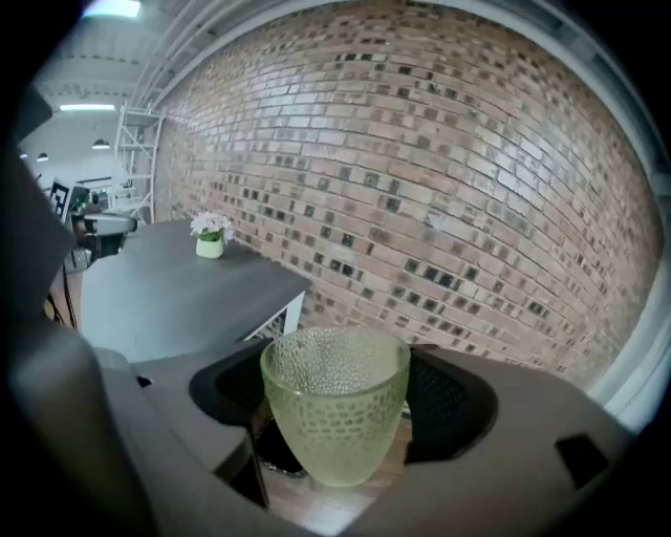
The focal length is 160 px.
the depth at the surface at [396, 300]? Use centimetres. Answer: Close to 61.5cm.
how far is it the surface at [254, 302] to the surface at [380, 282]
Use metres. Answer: roughly 0.475m
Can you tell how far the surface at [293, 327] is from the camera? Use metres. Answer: 0.851m, roughly.
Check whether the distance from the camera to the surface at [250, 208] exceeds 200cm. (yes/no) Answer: No
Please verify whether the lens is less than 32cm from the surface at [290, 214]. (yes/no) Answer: No
